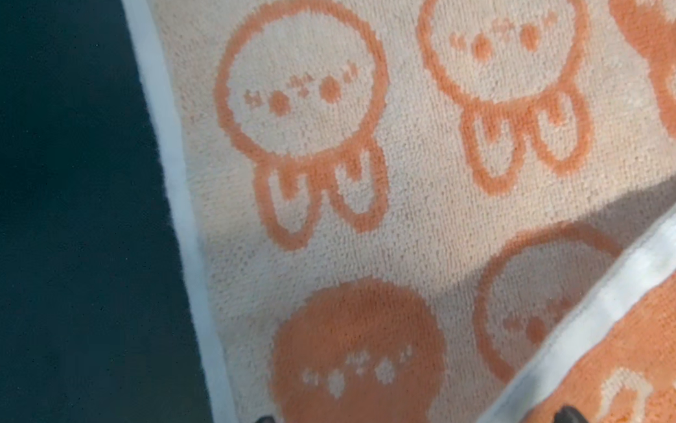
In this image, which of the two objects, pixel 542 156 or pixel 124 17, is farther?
pixel 124 17

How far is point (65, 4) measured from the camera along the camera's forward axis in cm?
13.7

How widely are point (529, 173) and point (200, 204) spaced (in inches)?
3.71

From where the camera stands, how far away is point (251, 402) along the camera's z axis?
13.5 centimetres

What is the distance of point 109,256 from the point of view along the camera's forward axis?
0.460 ft

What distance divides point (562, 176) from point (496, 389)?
0.199 feet

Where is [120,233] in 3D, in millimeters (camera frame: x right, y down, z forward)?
(-61, 5, 139)

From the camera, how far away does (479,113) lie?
0.378 feet

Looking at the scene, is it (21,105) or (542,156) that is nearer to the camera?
(542,156)

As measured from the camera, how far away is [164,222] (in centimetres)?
13.7

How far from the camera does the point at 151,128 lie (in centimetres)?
13.6

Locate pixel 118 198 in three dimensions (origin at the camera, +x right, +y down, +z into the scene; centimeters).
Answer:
(-6.1, -0.4, 13.9)

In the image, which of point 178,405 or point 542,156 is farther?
point 178,405

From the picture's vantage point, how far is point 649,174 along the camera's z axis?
4.32 inches

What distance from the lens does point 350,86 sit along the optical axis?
0.121 meters

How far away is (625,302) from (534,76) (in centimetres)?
6.6

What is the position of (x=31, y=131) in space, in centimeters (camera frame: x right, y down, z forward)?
(-8.6, -2.2, 14.1)

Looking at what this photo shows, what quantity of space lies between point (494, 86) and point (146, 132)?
0.329ft

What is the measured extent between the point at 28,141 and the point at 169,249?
0.162 ft

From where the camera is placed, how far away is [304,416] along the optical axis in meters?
0.133

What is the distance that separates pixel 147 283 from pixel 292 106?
64 mm
